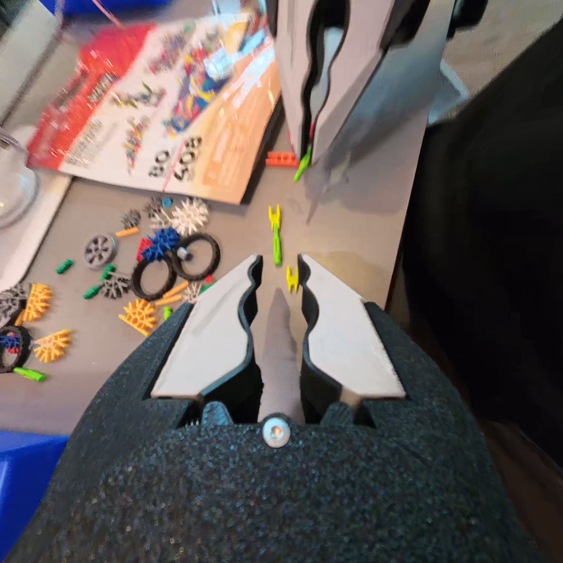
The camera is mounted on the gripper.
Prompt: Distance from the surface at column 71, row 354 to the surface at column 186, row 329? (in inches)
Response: 8.4

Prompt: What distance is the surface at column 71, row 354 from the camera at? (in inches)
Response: 8.5

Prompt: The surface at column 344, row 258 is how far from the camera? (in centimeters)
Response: 17.9

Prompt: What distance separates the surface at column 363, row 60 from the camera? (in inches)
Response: 4.9

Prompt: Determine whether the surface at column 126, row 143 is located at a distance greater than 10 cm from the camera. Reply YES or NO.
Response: YES

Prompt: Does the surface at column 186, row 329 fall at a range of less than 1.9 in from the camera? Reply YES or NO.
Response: NO

